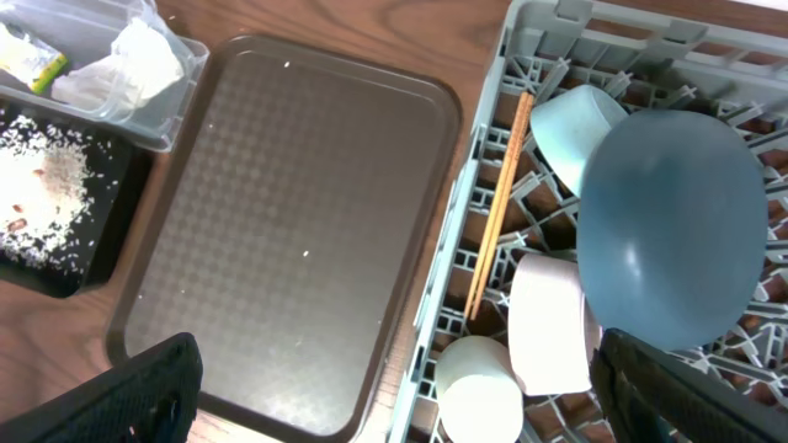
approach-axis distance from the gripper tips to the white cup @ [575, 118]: 10 inches
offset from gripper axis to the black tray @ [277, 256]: Left by 5 inches, down by 6 inches
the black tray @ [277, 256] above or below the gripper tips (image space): Above
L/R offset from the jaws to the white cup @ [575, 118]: Right by 6 inches
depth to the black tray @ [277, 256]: 17 inches
